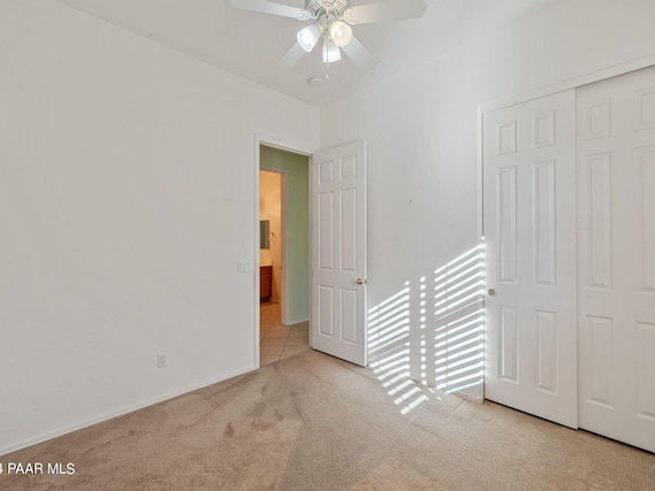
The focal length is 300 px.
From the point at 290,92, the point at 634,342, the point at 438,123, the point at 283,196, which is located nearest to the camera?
the point at 634,342

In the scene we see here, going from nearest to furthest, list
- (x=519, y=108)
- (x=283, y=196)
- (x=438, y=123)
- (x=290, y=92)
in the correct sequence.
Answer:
(x=519, y=108) → (x=438, y=123) → (x=290, y=92) → (x=283, y=196)

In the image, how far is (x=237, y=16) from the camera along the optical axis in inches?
83.3

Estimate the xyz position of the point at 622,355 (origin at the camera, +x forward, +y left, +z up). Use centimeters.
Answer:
(186, -181, -68)

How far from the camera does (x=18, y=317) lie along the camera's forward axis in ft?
6.19

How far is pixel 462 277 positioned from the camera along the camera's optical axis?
2.47 metres

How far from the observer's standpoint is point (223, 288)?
2837 mm

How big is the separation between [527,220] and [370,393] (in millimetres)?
1817

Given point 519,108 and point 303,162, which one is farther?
point 303,162

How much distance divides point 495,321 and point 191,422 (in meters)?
2.35

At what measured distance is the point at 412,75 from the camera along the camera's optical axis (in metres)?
2.76

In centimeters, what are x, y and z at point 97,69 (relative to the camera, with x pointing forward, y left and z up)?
(216, 163, 125)

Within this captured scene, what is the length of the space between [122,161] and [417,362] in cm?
292

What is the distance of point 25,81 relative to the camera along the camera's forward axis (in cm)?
191

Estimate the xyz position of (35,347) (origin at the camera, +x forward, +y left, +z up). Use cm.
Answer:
(194, 185, -65)

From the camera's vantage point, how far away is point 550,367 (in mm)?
2095

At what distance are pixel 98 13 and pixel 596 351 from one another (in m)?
4.03

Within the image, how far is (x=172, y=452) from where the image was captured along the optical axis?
1.84m

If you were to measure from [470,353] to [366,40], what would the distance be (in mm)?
2602

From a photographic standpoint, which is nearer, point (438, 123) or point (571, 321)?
point (571, 321)

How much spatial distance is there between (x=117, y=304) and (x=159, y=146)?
1.26m

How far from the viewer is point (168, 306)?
2.51 meters
